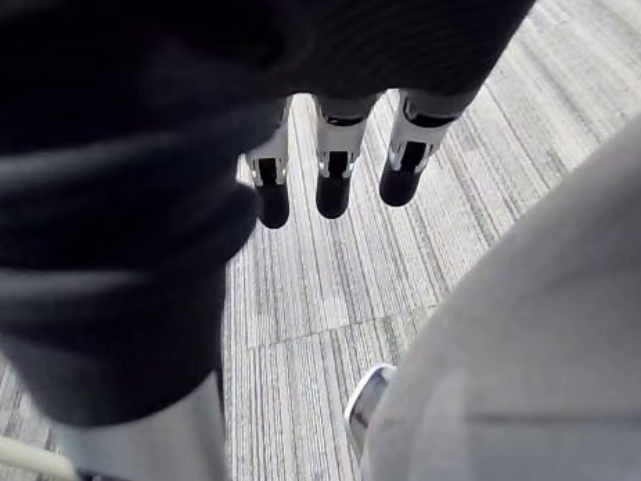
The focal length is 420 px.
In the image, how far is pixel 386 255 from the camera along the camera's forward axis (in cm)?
57.8

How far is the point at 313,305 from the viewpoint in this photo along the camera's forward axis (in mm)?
573

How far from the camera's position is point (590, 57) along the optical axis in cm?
65.1

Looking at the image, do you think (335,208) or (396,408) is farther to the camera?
(335,208)

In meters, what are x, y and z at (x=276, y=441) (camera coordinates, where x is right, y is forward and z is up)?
(-0.053, 0.491, -0.236)

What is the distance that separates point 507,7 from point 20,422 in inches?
30.95

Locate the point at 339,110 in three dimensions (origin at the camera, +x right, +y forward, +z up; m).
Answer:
(0.005, 0.115, 0.036)

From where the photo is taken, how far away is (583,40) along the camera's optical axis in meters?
0.672

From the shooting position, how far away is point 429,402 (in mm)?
101

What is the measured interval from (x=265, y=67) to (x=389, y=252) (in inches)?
21.15

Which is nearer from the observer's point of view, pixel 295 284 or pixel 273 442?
pixel 273 442

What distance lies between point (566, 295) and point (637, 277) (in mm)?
12

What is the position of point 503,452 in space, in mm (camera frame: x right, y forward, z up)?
(38, 90, -45)

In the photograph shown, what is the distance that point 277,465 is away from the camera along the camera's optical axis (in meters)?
0.477

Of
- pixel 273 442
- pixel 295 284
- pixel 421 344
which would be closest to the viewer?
pixel 421 344

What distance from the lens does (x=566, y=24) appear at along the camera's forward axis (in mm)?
702

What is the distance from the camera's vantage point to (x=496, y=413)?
91 millimetres

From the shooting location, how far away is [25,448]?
47.0 cm

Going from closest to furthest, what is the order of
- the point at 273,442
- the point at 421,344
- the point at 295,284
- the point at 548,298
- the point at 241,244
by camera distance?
the point at 241,244
the point at 548,298
the point at 421,344
the point at 273,442
the point at 295,284

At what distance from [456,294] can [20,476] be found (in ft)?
2.313

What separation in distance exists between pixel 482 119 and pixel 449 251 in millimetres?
238

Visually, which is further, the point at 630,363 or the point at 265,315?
the point at 265,315
